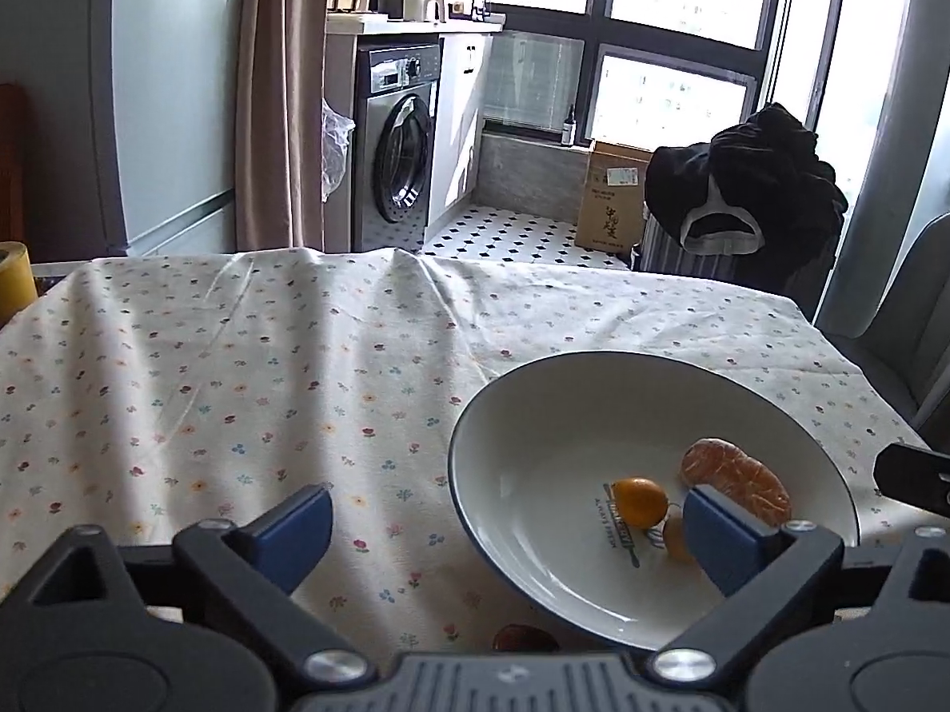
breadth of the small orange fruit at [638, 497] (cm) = 2.6
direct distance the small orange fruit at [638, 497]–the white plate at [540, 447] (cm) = 6.2
